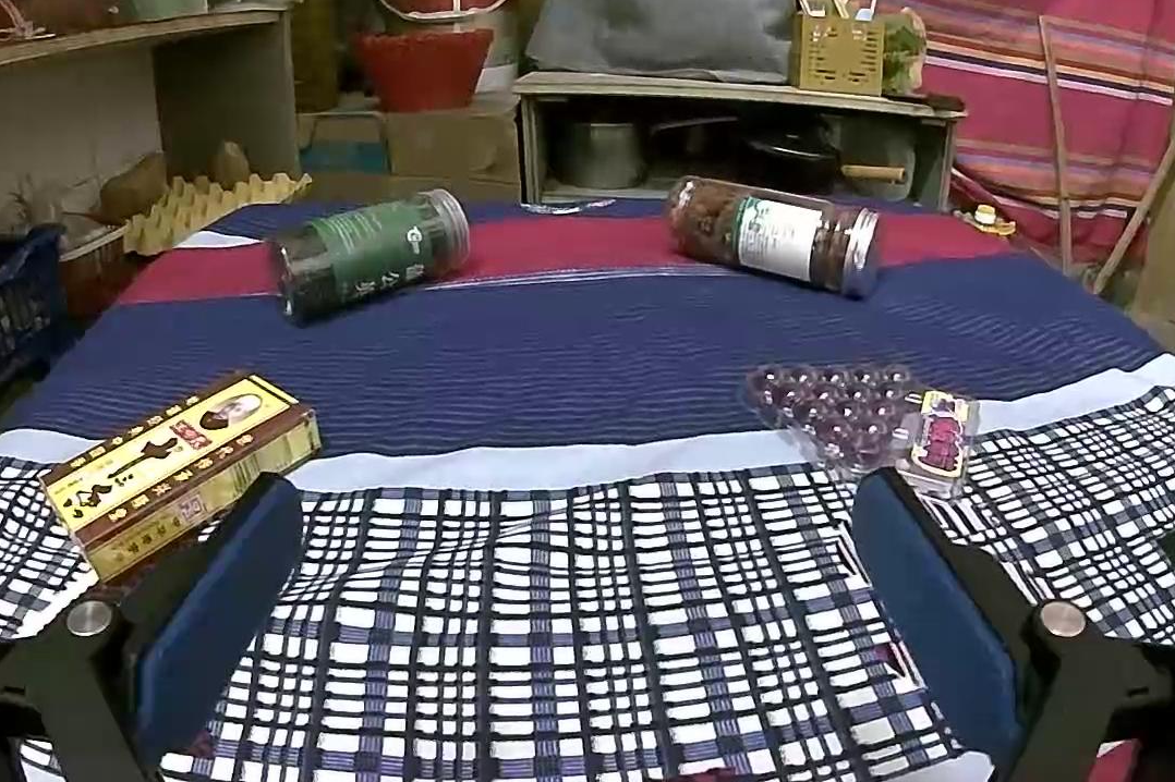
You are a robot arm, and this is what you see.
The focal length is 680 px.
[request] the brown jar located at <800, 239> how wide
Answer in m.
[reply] 0.054 m
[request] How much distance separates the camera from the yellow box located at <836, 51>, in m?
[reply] 1.027 m
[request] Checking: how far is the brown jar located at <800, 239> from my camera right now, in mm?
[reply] 416 mm
